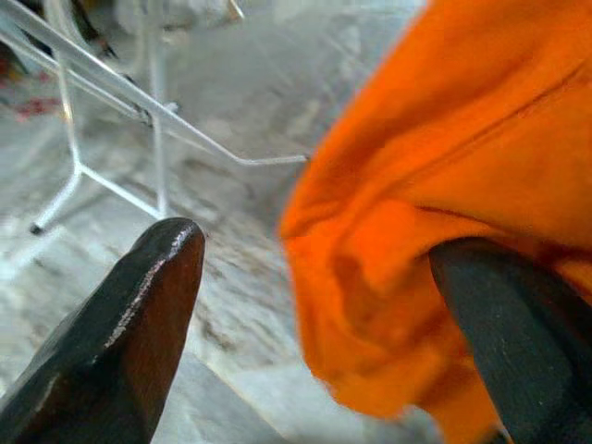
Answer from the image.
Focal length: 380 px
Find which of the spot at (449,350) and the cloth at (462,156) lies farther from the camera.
The spot at (449,350) is more distant.

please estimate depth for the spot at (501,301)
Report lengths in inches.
That's 2.8 inches.

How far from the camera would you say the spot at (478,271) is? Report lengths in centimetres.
Approximately 7.8 centimetres.

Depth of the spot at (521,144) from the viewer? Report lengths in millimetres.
It's 77 millimetres away.

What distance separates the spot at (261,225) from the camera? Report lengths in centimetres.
Maybe 95.9 centimetres.

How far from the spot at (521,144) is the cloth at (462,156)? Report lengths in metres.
Just about 0.011 metres.

